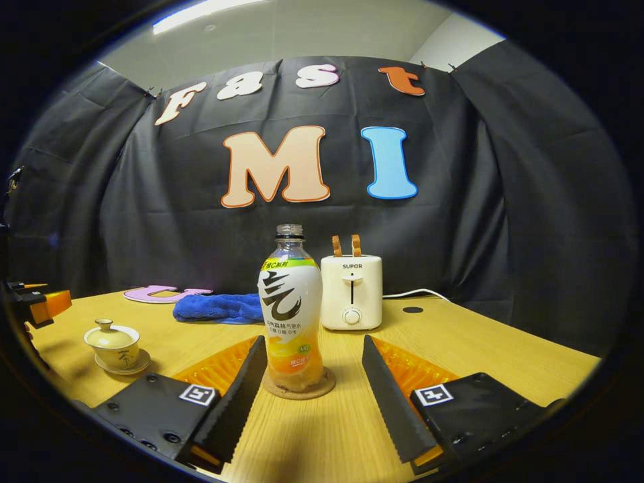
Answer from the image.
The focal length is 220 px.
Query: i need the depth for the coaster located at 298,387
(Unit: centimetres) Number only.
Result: 20.5
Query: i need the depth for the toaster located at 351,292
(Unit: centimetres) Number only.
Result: 46.6
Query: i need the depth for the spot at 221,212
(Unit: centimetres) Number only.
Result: 87.6
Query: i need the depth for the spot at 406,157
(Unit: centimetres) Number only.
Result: 88.9
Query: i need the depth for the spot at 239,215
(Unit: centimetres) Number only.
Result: 87.6
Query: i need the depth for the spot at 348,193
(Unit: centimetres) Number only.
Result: 88.0
